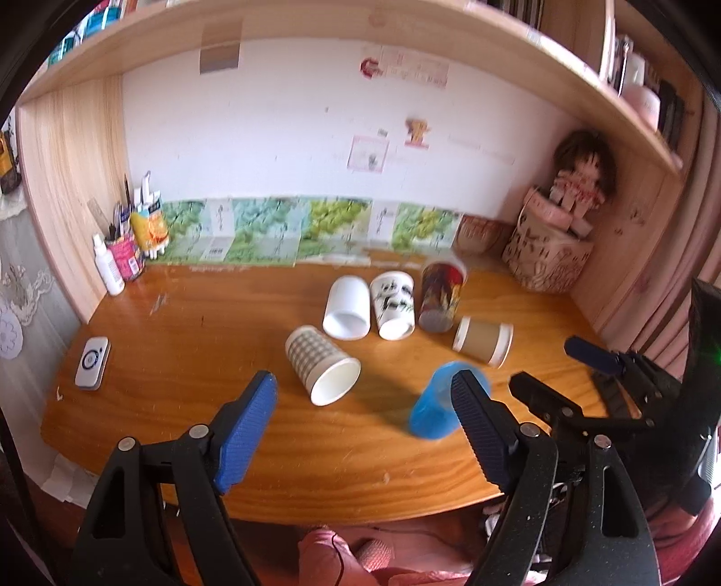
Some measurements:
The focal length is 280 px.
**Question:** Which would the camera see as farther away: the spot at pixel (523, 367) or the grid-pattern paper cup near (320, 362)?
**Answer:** The spot at pixel (523, 367) is farther.

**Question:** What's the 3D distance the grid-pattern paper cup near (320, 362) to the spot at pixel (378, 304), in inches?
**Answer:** My estimate is 5.8 inches.

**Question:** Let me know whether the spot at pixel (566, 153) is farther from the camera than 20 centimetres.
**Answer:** Yes.

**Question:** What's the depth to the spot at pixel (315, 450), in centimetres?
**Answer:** About 28.4 centimetres from the camera.

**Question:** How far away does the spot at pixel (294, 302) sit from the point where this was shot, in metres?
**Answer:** Depth: 0.455 metres.

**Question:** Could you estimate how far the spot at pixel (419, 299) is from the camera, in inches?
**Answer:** Approximately 19.5 inches.

